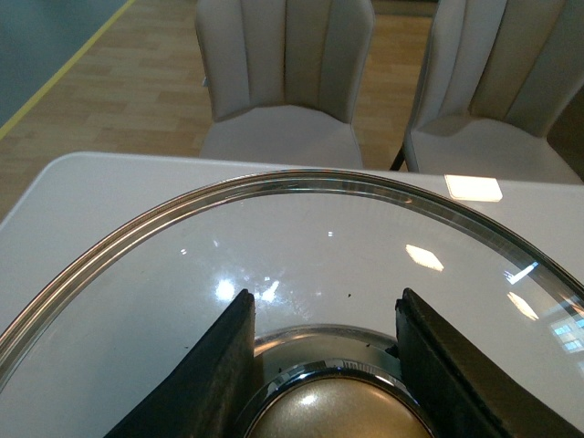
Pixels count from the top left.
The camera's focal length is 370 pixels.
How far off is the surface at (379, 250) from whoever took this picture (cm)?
Close to 17.2 centimetres.
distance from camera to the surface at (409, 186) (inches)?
Around 6.9 inches.
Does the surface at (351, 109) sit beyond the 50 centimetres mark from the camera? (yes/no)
Yes
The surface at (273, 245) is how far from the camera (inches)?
The depth is 7.0 inches.
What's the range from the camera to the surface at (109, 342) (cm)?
I'd estimate 15.6 centimetres.
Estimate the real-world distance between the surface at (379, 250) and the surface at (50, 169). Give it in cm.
About 57.0 centimetres.
